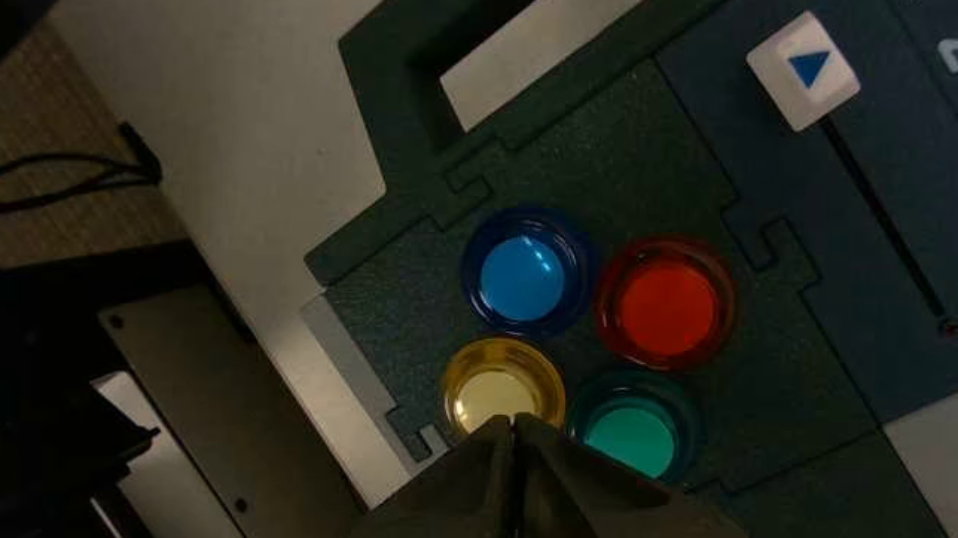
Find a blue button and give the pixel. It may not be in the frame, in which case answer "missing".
[524, 275]

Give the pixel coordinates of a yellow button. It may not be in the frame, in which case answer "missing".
[503, 384]

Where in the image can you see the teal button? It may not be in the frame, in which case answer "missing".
[631, 436]

